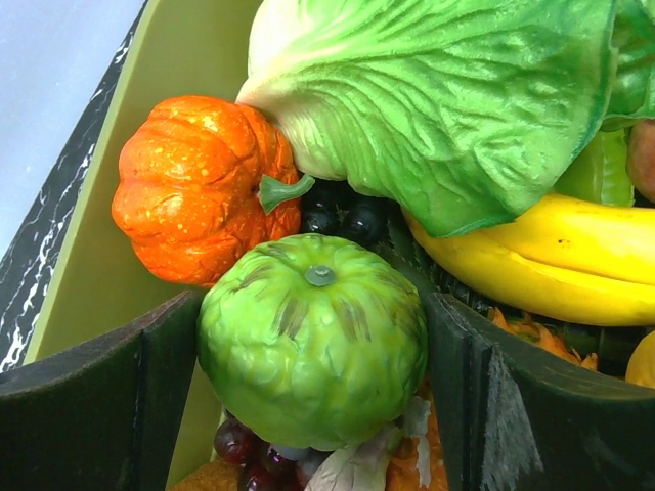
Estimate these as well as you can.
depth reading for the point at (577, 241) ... 14.9 cm
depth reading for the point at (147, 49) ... 18.4 cm
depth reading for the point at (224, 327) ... 12.1 cm
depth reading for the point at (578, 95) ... 10.9 cm
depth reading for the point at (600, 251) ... 14.6 cm
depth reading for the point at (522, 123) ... 11.5 cm
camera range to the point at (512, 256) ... 16.1 cm
